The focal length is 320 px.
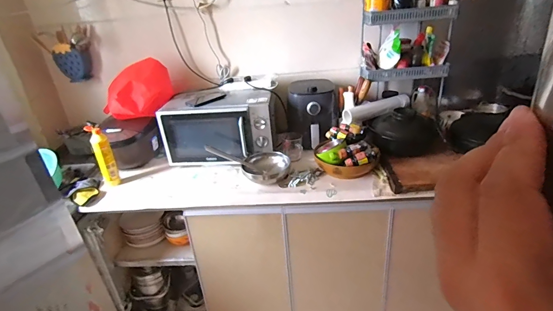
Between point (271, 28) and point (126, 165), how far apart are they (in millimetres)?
870

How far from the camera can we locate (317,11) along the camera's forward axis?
1.41 m

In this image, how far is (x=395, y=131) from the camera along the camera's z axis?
3.762 feet

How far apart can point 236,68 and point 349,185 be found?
746 mm

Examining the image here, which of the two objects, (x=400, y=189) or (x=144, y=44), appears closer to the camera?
(x=400, y=189)

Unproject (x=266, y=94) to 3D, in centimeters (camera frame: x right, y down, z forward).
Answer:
(-4.2, -24.5, 130.4)

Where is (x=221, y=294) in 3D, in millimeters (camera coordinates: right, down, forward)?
(-226, 574, 1327)

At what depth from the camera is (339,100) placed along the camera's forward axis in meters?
1.31

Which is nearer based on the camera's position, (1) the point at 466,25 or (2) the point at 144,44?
(1) the point at 466,25

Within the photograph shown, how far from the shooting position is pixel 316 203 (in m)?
1.12

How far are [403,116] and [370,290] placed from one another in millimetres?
686

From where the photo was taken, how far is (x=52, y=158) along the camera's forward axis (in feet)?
4.25

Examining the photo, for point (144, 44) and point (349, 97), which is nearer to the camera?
point (349, 97)

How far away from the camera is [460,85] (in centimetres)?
150.9

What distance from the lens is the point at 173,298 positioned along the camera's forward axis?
4.713 ft

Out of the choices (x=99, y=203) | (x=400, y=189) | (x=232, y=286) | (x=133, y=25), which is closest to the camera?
(x=400, y=189)

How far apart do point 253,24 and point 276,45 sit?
0.463 ft

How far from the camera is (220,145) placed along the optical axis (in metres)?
1.31

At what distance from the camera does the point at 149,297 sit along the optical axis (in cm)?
139.7

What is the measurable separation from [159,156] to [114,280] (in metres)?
0.54

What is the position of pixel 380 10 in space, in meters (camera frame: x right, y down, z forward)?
(0.382, -0.533, 1.187)

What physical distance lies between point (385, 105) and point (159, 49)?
112.2cm

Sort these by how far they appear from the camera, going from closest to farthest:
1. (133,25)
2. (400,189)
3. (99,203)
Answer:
(400,189) < (99,203) < (133,25)
